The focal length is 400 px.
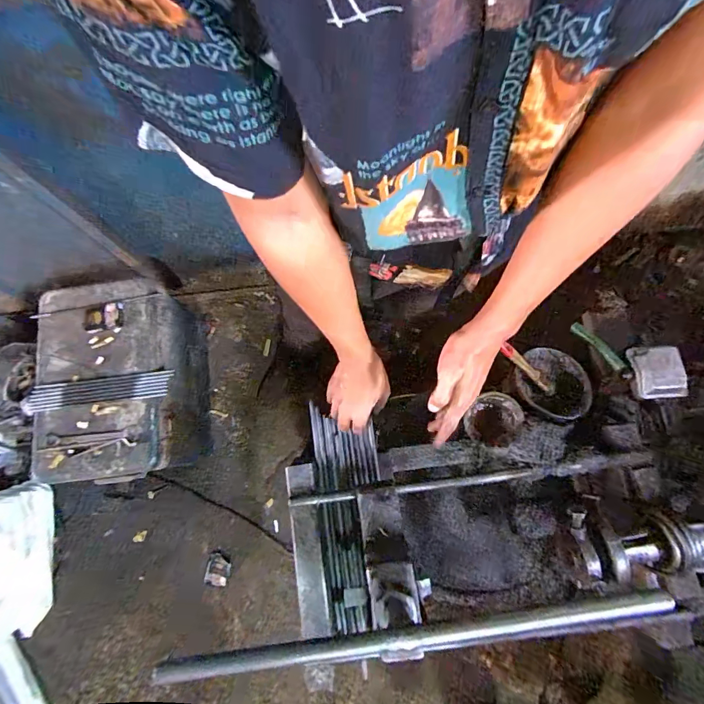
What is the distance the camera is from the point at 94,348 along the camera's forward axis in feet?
3.289

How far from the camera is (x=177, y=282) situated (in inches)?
47.37

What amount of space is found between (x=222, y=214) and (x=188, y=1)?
816 millimetres

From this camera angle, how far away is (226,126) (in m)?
0.257

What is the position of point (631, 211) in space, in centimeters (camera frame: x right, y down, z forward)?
(22.7, -11.4, 33.3)

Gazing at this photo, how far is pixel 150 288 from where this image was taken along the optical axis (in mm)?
1030

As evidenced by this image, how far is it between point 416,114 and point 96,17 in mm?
176

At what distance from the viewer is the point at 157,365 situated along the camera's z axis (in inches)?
39.92

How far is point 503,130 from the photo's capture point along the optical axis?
277 millimetres

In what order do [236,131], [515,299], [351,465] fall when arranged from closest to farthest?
[236,131] < [515,299] < [351,465]

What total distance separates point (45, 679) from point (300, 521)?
1.567 m

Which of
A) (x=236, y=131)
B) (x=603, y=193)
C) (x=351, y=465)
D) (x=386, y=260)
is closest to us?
(x=236, y=131)

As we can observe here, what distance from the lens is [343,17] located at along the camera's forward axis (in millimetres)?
190

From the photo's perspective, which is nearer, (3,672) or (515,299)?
(515,299)

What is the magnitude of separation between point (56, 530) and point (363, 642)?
1.387 metres

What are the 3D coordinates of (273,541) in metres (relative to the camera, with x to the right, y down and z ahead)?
(-0.248, 0.598, 1.256)

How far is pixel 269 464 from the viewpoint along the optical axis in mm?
1272

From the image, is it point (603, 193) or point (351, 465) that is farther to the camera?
point (351, 465)

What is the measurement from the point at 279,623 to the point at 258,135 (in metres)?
1.267

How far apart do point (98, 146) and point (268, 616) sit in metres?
1.239

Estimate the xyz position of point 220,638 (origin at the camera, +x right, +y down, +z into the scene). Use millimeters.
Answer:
(-388, 840, 1162)

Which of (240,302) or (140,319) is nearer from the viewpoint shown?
(140,319)

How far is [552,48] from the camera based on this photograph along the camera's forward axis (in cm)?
21.5
